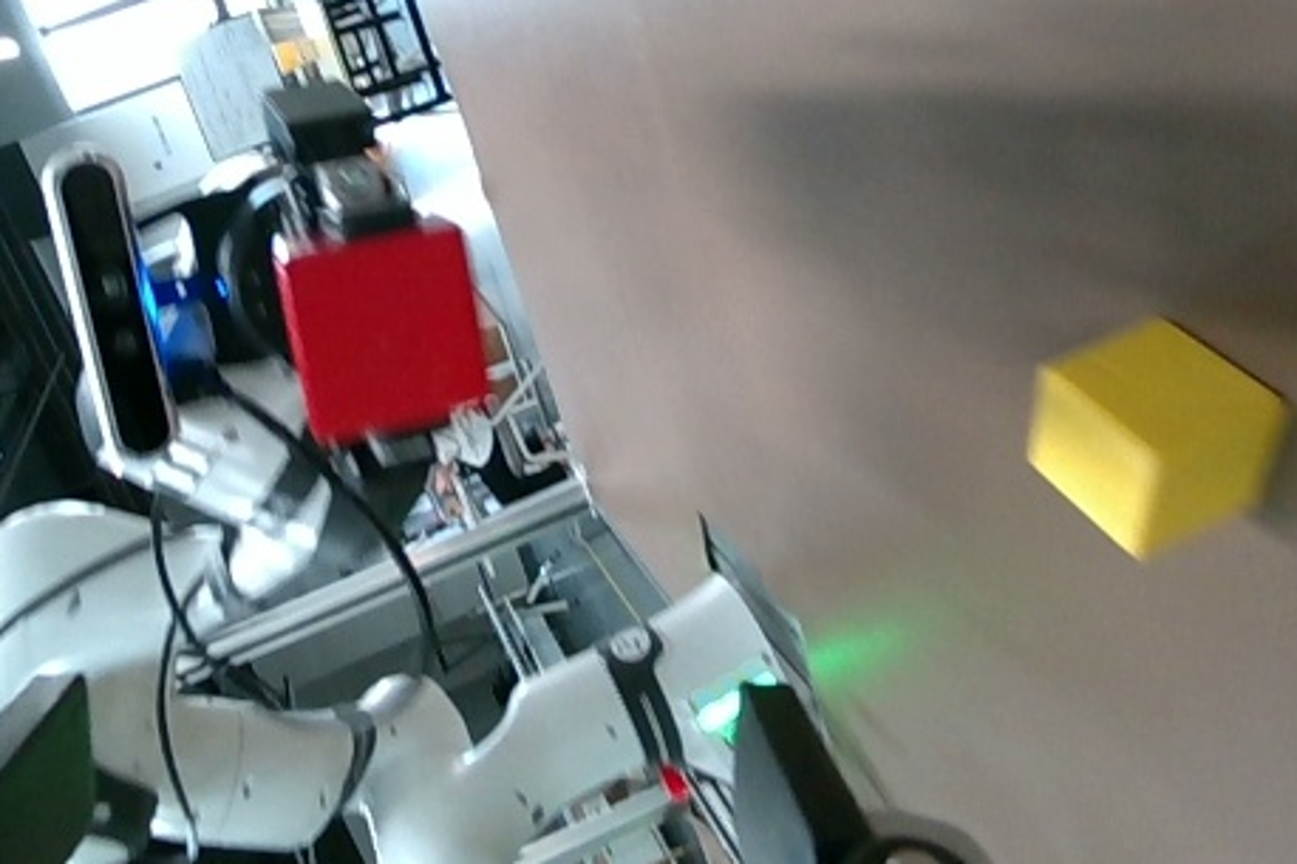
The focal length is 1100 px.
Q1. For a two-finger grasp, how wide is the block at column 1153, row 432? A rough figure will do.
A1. Roughly 7 centimeters.

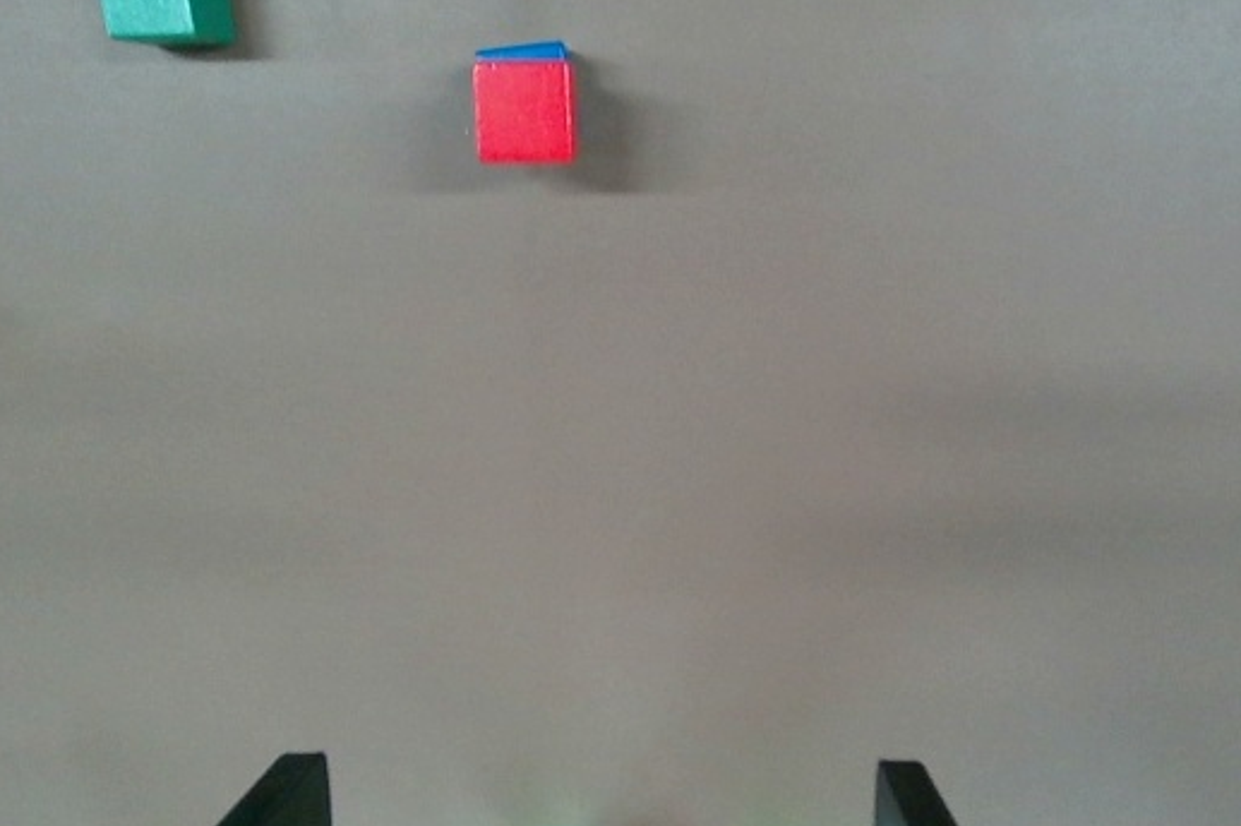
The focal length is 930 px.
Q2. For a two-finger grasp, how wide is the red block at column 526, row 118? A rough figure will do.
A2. Roughly 5 centimeters.

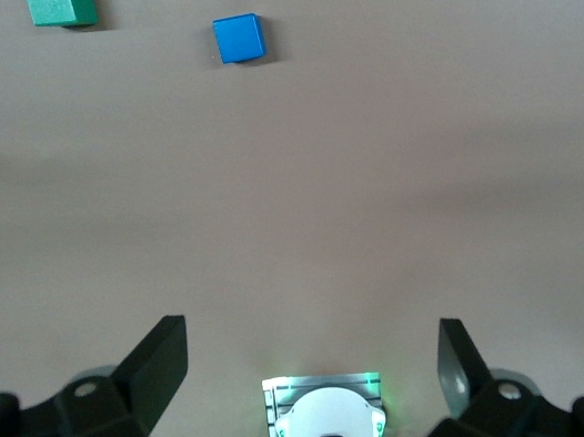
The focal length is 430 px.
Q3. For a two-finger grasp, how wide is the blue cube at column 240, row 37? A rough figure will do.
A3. Roughly 5 centimeters.

